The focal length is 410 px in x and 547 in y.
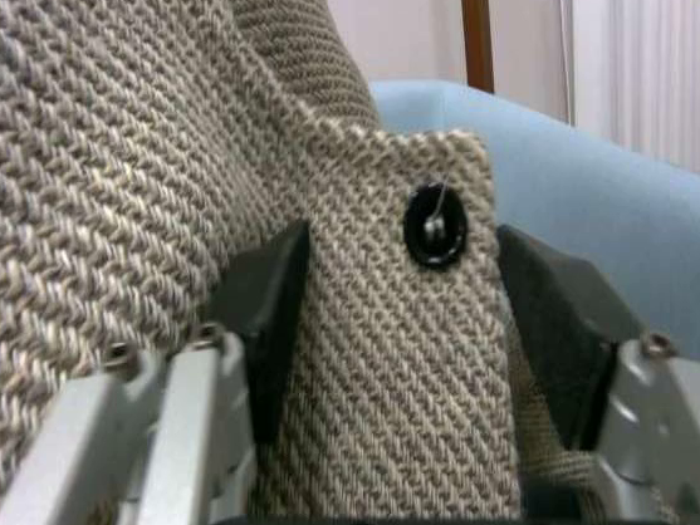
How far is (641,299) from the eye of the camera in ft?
1.424

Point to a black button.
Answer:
[436, 224]

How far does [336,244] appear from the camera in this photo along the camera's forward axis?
13.8 cm

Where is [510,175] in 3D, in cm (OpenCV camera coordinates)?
(23.0, -9.4, 57.3)

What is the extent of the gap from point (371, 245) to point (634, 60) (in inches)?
39.81

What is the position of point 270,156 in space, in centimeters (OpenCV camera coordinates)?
(-2.7, -2.7, 13.7)

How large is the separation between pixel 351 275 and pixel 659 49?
100.4 centimetres

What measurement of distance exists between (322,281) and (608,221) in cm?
44.5

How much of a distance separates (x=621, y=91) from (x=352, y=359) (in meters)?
1.047

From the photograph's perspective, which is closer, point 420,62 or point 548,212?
point 548,212

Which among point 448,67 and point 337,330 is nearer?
point 337,330

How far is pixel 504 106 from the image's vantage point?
0.613 metres

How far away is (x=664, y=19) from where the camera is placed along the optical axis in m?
0.802

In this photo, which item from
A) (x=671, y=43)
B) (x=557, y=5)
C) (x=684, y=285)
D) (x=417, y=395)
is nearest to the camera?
(x=417, y=395)

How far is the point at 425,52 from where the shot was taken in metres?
0.855

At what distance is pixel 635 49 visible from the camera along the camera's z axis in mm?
858

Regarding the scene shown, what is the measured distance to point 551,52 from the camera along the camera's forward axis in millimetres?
1041

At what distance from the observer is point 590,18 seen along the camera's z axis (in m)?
0.939
